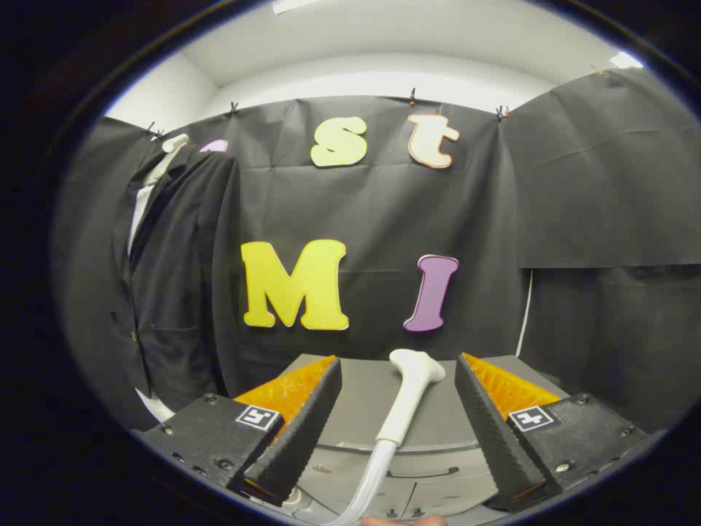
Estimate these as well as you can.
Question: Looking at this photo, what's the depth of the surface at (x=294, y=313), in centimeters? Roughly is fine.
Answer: Its depth is about 71 cm.

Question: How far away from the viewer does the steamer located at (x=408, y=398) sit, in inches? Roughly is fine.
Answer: 11 in, roughly.

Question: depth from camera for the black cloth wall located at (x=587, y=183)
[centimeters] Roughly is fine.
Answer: 31 cm from the camera.

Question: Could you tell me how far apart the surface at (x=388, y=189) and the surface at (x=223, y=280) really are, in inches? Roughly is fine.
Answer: The distance is about 22 in.

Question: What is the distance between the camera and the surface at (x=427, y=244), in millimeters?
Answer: About 679 mm from the camera.

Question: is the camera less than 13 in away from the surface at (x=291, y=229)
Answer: nope

